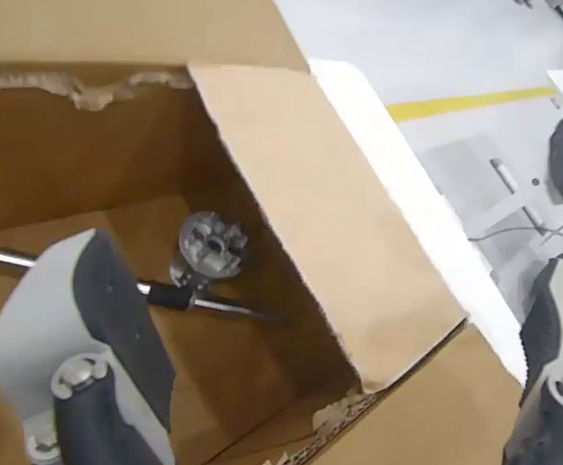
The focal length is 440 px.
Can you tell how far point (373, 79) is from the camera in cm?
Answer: 206.9
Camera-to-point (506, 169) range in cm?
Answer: 226.6
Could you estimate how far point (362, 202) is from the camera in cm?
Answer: 31.3
